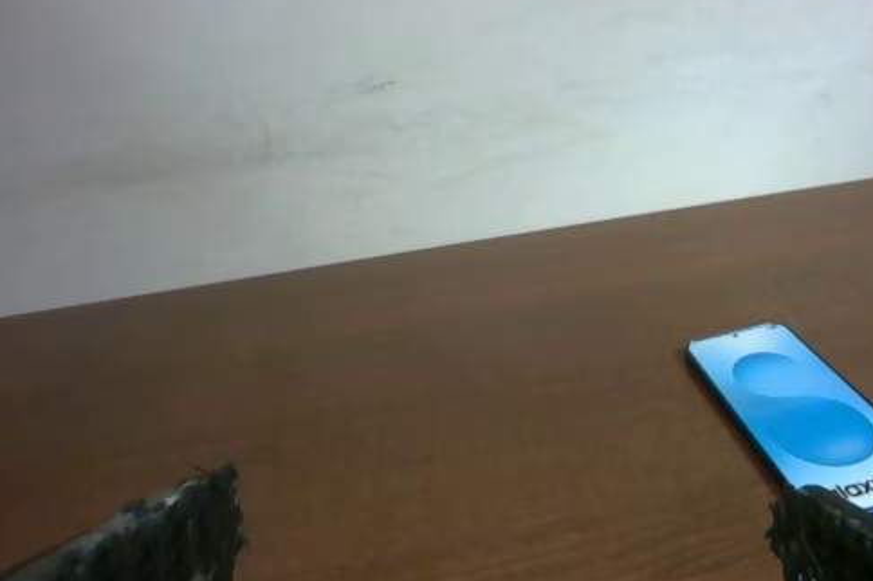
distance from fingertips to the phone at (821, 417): 29 cm
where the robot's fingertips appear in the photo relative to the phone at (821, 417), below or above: below
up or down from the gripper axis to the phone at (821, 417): down
